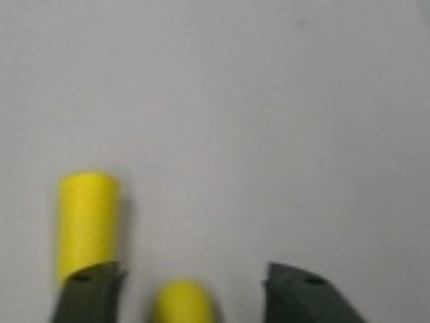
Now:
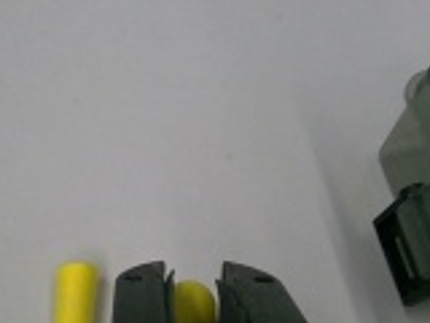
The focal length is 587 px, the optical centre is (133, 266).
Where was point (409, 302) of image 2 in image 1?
out of view
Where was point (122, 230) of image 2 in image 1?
[151, 128]
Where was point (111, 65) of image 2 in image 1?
out of view
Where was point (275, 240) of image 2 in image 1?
[373, 136]
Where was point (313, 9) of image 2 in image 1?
out of view
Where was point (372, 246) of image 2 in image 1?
out of view
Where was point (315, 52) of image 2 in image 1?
out of view
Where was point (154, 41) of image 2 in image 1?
out of view
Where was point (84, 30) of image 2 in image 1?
out of view
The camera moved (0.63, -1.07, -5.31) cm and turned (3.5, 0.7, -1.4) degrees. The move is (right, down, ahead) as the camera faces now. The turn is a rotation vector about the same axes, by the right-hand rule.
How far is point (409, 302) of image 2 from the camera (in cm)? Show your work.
In image 1: out of view, so can't triangulate
Depth ≈ 16.3 cm
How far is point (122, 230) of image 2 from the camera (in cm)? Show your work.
In image 1: (151, 128)
Lens distortion: small
Corrected for the turn = (151, 128) rotated by (-3.5, -0.7, 1.4) degrees = (147, 166)
Shift in y = 166 - 230 = -64 px
Pixels from centre = 166 - 266 = -100 px
Depth = (focal length · move down - pixels from centre · move ahead) / shift = (587 · (-1.07) - (-100) · (-5.31)) / (-64) = (-628.09 - 531) / (-64) = -1159.09 / (-64) = 18.1 cm
